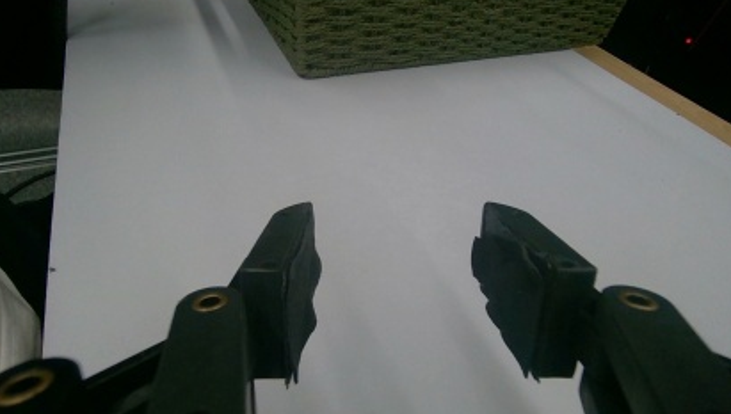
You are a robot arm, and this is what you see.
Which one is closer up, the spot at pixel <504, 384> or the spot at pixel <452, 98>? the spot at pixel <504, 384>
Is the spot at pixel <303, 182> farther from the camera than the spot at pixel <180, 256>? yes
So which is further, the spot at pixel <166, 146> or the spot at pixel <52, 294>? the spot at pixel <166, 146>
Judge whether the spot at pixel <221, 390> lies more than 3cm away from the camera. yes
